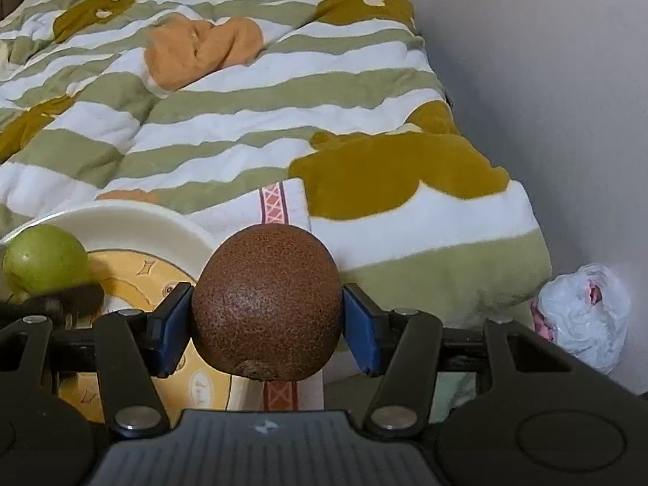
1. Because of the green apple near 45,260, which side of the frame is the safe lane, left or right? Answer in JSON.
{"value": "right"}
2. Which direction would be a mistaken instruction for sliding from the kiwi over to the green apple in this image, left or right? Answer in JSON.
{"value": "right"}
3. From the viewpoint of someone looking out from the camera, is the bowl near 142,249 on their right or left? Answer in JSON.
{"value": "left"}
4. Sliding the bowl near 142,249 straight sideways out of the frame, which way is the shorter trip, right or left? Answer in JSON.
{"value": "left"}
